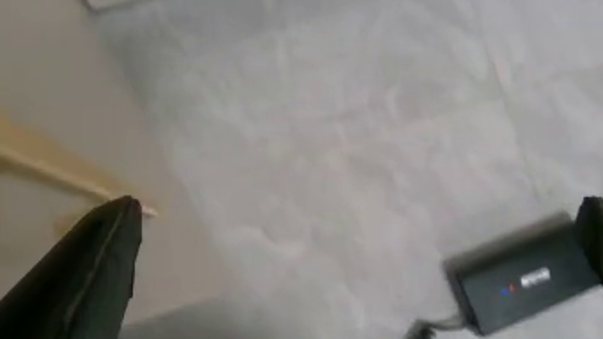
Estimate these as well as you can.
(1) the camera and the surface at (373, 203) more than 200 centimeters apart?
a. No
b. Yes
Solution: a
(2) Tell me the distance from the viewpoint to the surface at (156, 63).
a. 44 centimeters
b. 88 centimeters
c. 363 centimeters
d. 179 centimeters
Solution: b
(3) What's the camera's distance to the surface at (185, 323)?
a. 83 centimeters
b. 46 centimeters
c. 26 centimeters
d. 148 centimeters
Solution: a
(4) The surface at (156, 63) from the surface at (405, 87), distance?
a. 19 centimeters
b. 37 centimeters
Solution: b
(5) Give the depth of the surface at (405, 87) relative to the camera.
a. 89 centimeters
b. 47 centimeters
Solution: a
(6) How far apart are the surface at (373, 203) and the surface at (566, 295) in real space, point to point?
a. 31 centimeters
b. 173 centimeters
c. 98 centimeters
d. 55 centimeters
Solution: a
